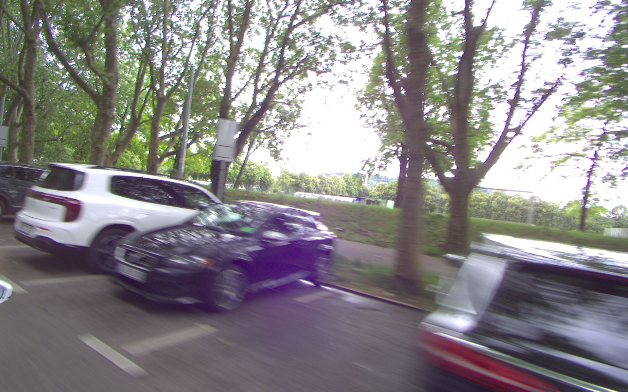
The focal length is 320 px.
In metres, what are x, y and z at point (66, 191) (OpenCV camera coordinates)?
(-3.68, -0.19, 4.77)

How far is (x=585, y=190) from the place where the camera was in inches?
828

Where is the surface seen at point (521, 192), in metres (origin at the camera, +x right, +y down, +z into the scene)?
(11.86, -0.69, 18.61)

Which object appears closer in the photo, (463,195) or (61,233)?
(61,233)

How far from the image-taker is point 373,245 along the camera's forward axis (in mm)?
12823

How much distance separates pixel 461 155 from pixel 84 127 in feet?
160

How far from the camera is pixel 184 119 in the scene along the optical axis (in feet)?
83.8

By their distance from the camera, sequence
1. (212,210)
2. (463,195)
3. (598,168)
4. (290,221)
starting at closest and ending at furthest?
(212,210) → (290,221) → (463,195) → (598,168)

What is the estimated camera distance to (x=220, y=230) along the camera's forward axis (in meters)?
4.68

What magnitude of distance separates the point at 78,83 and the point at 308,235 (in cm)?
1339

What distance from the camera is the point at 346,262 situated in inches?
328

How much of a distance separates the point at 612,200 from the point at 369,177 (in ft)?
65.0

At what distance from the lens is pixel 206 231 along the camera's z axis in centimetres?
469

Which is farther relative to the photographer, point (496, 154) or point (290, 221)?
point (496, 154)

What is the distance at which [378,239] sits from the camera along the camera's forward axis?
44.5 feet

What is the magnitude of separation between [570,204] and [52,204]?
3063 centimetres

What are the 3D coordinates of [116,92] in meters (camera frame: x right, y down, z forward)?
(-8.52, -4.62, 13.84)

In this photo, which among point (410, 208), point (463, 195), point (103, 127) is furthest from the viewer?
point (103, 127)

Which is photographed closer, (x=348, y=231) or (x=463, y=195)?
(x=463, y=195)

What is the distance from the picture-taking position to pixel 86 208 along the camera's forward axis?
480 cm

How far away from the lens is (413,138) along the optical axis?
6.48 meters

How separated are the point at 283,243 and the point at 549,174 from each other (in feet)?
88.1

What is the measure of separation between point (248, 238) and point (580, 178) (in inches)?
1029
